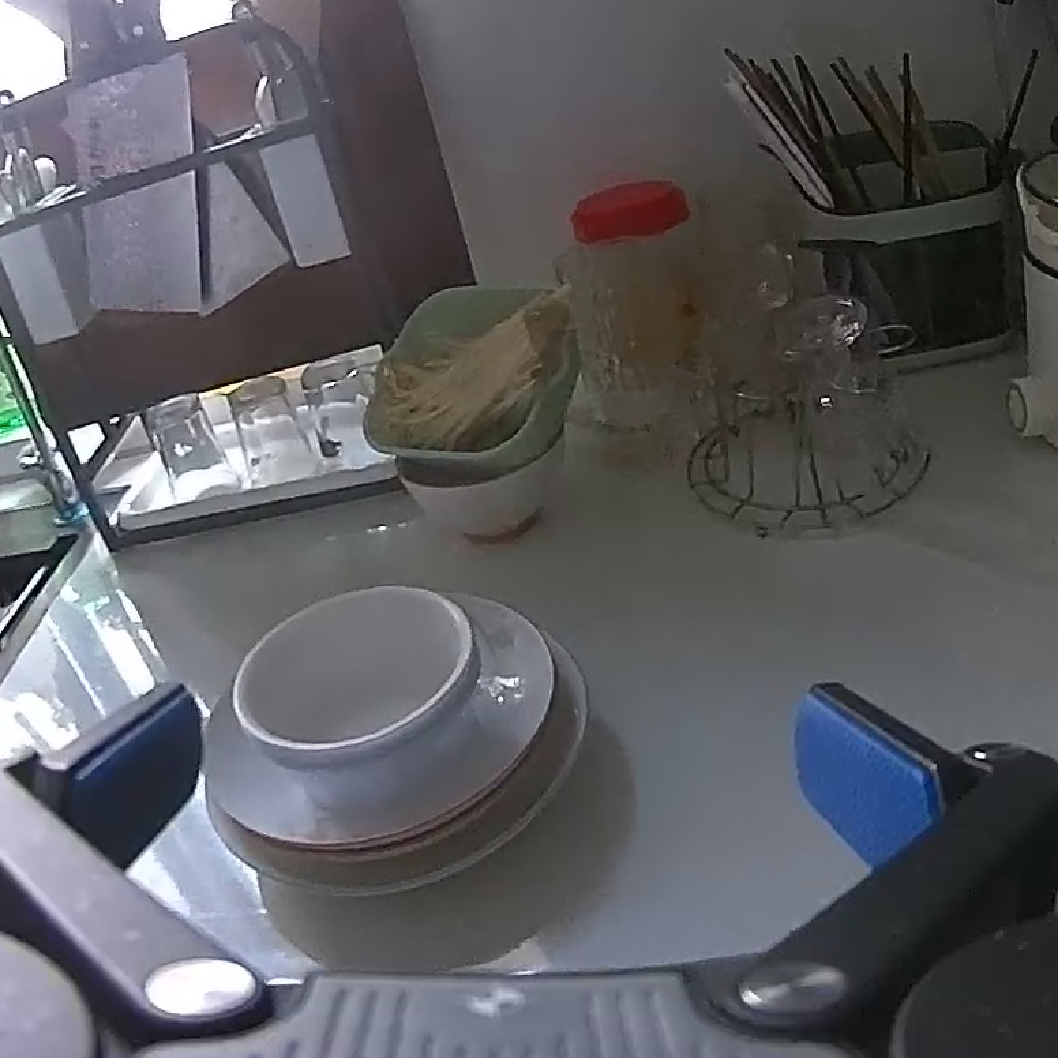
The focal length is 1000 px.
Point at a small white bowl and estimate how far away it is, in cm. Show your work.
Pixel: (351, 679)
Endpoints: (236, 716), (475, 637)
Span in pixels = √((475 - 236)² + (716 - 637)²) = 252 px
Actual span ≈ 12.1 cm
Depth = focal length · actual span / span in pixels = 1000 · 12.1 / 252 = 48.0 cm
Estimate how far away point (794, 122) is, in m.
0.67
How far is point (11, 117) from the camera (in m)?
0.67
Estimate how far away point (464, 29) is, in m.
0.75
